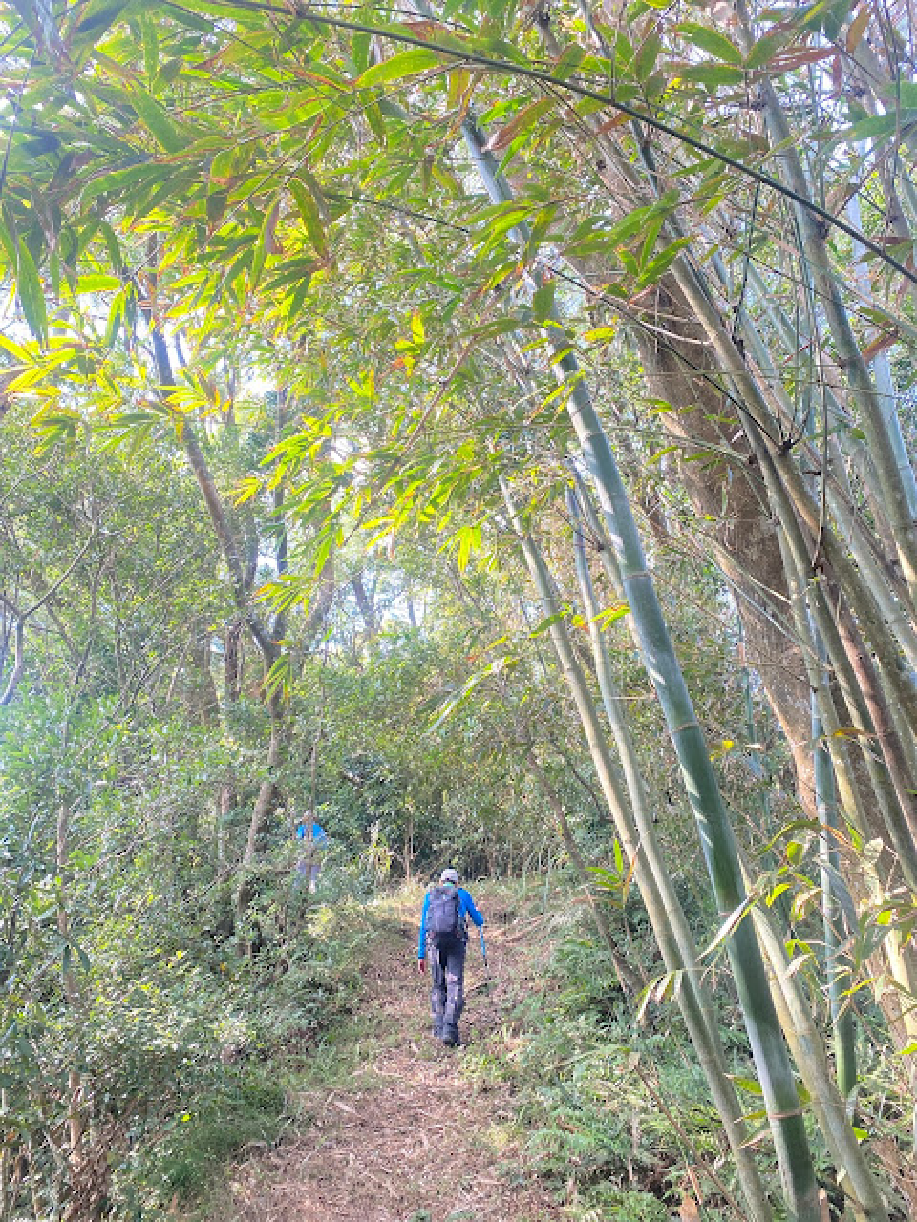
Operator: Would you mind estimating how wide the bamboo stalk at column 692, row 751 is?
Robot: Roughly 0.07 m
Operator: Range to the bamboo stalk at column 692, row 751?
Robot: Roughly 2.71 m
